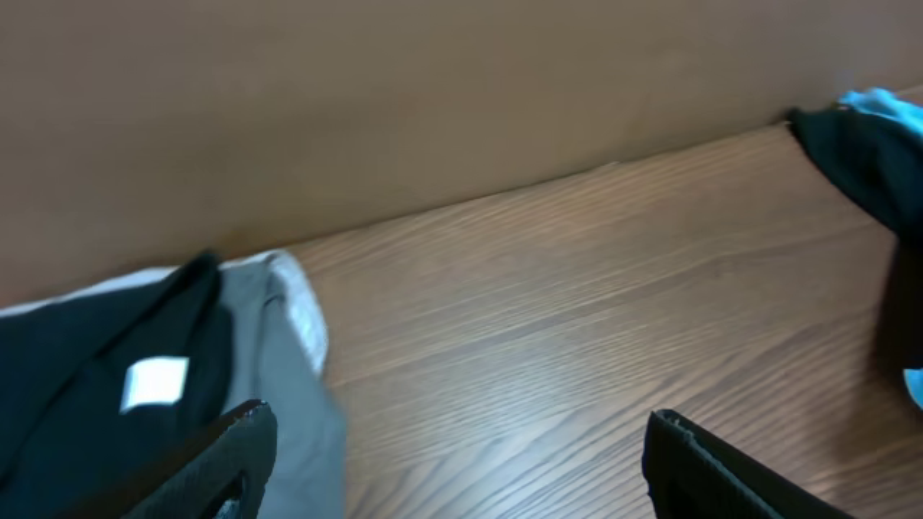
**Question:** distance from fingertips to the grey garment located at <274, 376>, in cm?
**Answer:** 29.2

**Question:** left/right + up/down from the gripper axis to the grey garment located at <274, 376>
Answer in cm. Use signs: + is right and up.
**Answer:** [-14.0, -15.8]

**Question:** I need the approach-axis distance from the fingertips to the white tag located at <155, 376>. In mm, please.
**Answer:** 145

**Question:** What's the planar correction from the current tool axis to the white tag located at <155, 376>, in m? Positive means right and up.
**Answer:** [-0.182, -0.110]

